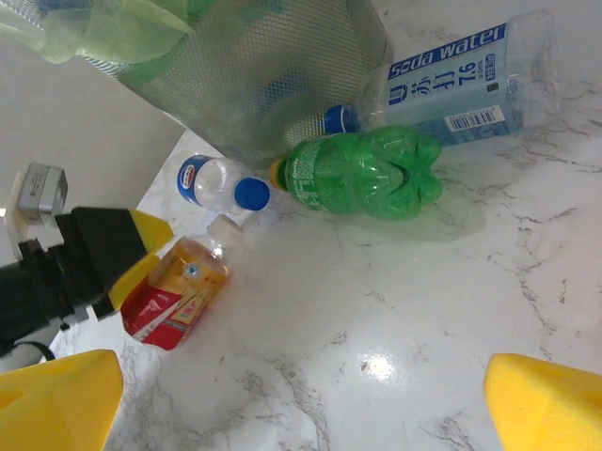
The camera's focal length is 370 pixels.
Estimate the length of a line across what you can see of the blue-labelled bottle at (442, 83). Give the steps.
Physical size ≈ 6.4 cm
Edge pixels: (431, 50), (461, 142)
Size in pixels = √((461 − 431)² + (142 − 50)²) = 97 px
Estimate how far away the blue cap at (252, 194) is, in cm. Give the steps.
Physical size ≈ 3.2 cm
Edge pixels: (235, 189), (268, 199)
Size in pixels = √((268 − 235)² + (199 − 189)²) = 34 px
Depth = focal length × physical size / size in pixels = 370 × 3.2 / 34 = 34.8 cm
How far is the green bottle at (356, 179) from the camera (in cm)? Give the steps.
Physical size ≈ 5.3 cm
Edge pixels: (356, 133), (356, 212)
Size in pixels = 212 − 133 = 79 px
Depth = focal length × physical size / size in pixels = 370 × 5.3 / 79 = 24.8 cm
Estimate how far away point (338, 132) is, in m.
0.301
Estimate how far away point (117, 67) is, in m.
0.276
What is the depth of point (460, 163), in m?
0.259
